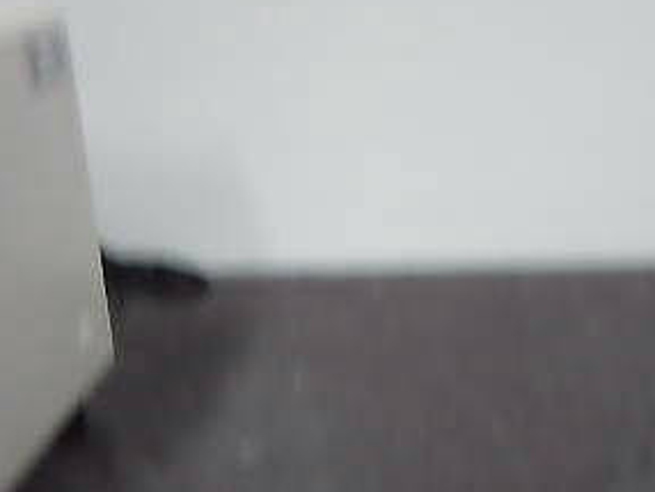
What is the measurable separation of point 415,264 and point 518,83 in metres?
0.144

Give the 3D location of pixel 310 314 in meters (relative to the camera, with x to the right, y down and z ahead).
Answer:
(-0.011, 0.044, 0.661)

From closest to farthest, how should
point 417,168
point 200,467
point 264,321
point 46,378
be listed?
point 46,378 < point 200,467 < point 264,321 < point 417,168

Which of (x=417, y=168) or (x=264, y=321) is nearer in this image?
(x=264, y=321)

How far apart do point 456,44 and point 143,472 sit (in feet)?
1.136

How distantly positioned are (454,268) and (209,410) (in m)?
0.256

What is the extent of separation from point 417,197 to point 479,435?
247mm

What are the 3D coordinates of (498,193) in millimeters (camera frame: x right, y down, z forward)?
(117, -36, 702)

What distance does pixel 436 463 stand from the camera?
18.65 inches

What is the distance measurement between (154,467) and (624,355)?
27.0cm

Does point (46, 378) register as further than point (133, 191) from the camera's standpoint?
No

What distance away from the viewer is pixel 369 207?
0.713m

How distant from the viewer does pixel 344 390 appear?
21.75 inches

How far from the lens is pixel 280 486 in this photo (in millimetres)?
461

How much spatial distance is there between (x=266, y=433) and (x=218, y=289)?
0.213 m

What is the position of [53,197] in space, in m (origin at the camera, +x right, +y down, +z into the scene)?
(-0.114, -0.020, 0.454)

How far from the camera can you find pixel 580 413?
1.687 ft

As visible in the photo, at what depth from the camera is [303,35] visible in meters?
0.678

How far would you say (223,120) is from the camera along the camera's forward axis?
0.701m

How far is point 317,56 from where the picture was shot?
2.236 feet

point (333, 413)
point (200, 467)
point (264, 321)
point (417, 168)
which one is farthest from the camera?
point (417, 168)

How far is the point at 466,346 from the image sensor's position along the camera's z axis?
1.976 feet
